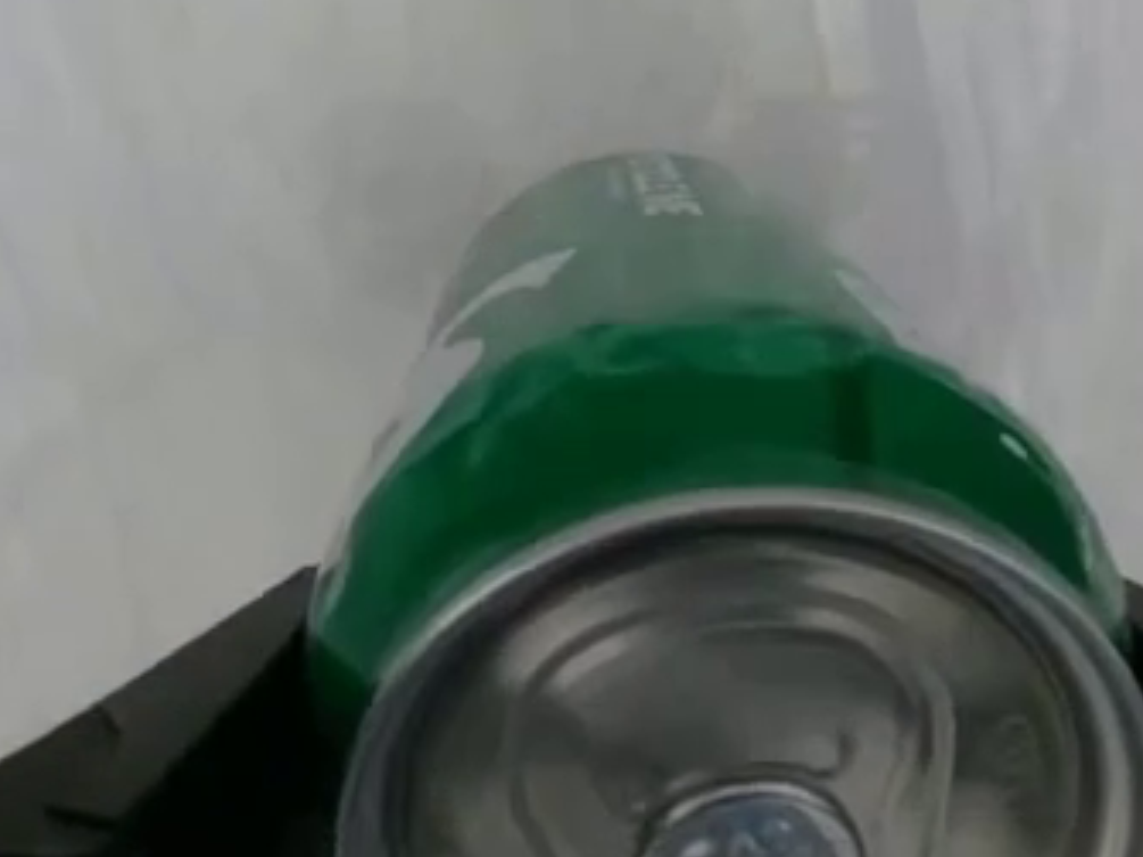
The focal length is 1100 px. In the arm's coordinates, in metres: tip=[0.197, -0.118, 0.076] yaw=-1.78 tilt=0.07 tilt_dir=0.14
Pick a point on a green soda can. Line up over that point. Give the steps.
Green soda can: pixel (731, 684)
Where the gripper would land: (683, 632)
Error right in the picture ≈ 0.000 m
Error up in the picture ≈ 0.012 m (measured parallel to the ground, though from here the point appears below the landing spot)
Picture right, in the arm's axes = (cos(yaw), sin(yaw)) = (cos(-1.78), sin(-1.78)) = (-0.208, -0.978)
Picture up, in the arm's axes = (-sin(yaw), cos(yaw)) = (0.978, -0.208)
Move = error right · picture right + error up · picture up = 0.000 · (-0.208, -0.978) + 0.012 · (0.978, -0.208) = (0.012, -0.002) m
New position = tip + move = (0.197, -0.118) + (0.012, -0.002) = (0.209, -0.120) m
Distance to move = √(0.012² + (-0.002)²) = 0.012 m
Lined up to begin with (within 0.02 m)? 0.012 < 0.02, so yes
